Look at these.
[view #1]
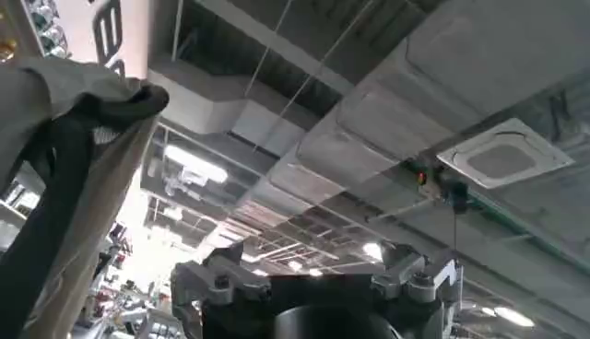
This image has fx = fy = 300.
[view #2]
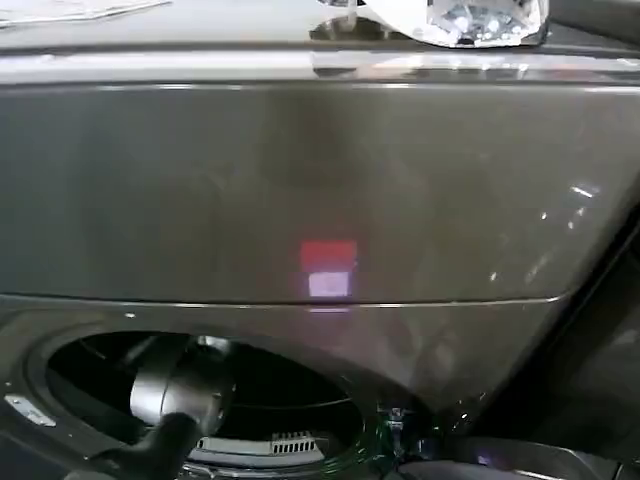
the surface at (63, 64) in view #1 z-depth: 40.8cm
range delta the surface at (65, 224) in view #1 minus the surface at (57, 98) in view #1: -5.3cm
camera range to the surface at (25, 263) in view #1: 31.2cm
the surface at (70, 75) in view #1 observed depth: 40.4cm
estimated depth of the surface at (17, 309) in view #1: 30.4cm
